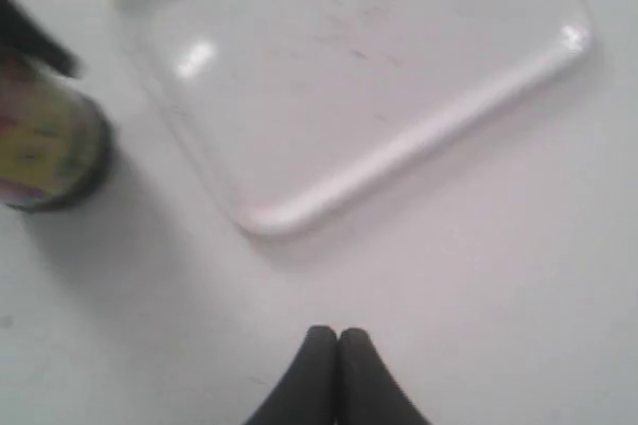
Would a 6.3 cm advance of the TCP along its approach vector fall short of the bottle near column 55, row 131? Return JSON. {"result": true}
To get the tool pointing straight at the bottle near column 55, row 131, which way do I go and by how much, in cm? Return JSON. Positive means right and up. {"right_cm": -12.3, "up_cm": 3.2}
